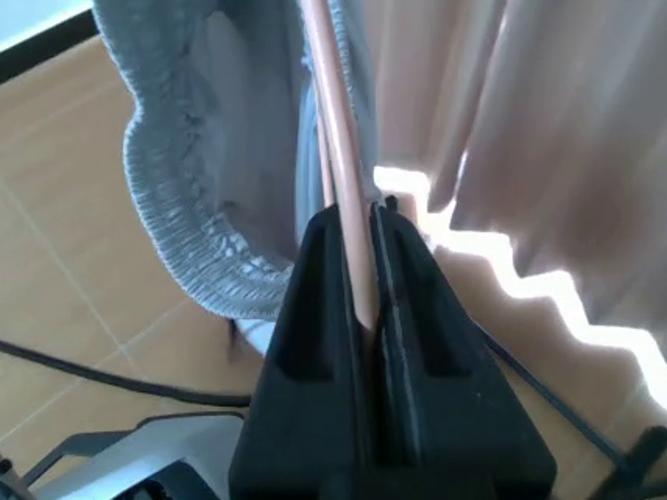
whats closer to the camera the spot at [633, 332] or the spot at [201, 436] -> spot at [201, 436]
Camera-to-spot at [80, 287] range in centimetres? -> 120.9
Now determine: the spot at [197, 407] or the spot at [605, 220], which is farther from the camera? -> spot at [197, 407]
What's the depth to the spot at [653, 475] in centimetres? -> 94.6
